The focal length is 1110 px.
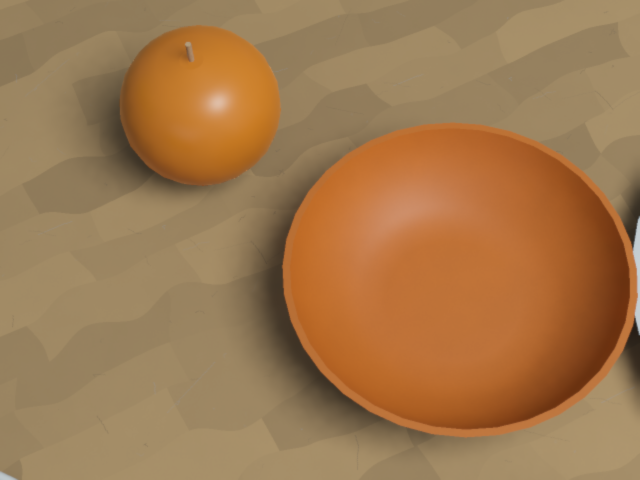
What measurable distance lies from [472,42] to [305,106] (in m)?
0.090

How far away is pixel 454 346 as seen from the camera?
1.523 ft

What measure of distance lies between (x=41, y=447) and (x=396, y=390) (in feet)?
0.479

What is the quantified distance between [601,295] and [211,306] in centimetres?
16.5

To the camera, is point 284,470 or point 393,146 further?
point 393,146

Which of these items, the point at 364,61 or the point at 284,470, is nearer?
the point at 284,470

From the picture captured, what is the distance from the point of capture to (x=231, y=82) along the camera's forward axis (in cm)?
46.3

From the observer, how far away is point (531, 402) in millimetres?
437

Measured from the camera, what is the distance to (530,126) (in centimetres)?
52.2

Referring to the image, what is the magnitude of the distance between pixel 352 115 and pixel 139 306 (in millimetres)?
137

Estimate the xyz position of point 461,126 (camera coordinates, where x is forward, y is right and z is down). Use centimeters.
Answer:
(48.2, 6.1, -4.9)

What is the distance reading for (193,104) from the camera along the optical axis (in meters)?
0.458

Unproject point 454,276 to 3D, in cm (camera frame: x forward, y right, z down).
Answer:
(48.0, 5.8, 1.6)

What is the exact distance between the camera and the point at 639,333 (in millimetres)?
453

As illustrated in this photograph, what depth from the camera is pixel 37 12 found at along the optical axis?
564 millimetres

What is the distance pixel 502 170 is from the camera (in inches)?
19.20

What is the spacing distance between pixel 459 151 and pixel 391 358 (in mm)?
97

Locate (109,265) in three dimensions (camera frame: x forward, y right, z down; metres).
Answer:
(0.492, -0.093, 0.011)

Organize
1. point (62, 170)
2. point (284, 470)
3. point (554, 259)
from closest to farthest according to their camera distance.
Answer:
point (284, 470), point (554, 259), point (62, 170)

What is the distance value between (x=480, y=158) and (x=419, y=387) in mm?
107

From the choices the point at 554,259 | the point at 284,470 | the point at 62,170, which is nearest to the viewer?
the point at 284,470

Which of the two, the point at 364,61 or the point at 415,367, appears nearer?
the point at 415,367

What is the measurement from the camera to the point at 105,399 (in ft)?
1.513
